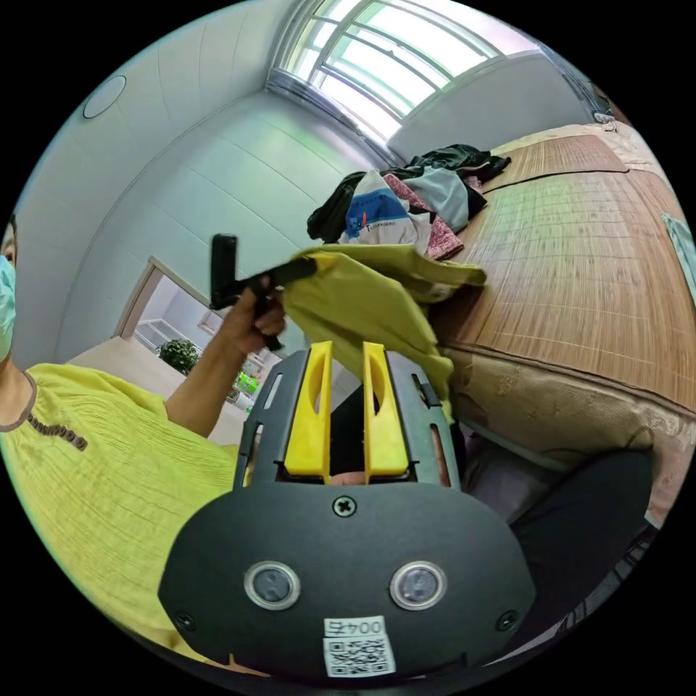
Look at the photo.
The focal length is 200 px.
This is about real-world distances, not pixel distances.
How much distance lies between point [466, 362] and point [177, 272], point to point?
approx. 103.9 inches

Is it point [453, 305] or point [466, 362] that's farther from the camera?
point [453, 305]

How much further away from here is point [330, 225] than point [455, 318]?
approx. 18.6 inches

